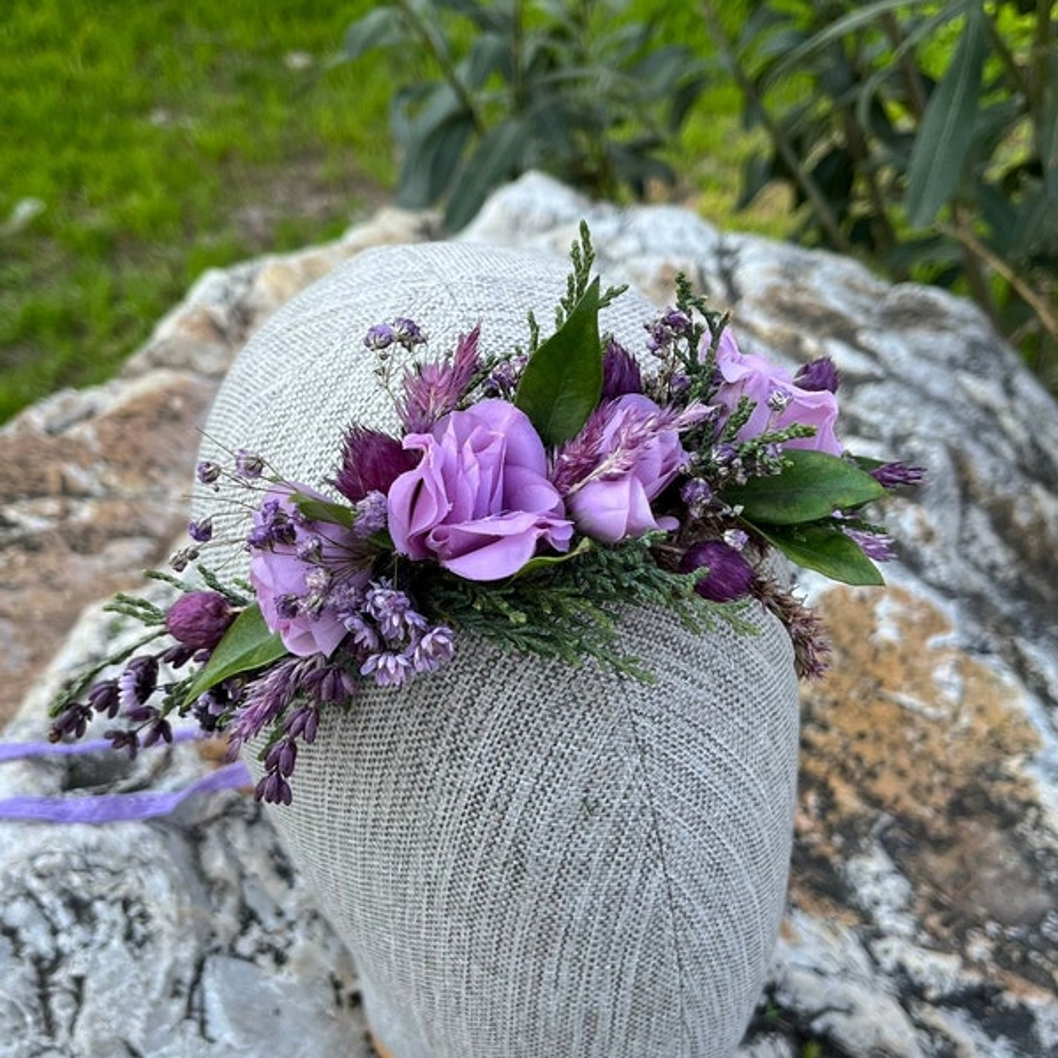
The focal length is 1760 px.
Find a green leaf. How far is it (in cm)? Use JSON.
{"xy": [565, 372], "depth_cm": 47.6}
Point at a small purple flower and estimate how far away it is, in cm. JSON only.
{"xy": [300, 579], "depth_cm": 46.7}
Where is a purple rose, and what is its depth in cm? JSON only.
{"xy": [478, 494], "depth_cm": 46.2}
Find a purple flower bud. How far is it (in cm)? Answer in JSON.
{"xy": [371, 462], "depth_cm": 47.1}
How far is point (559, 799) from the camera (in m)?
0.495
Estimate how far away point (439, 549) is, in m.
0.464
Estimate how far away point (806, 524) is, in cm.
49.9
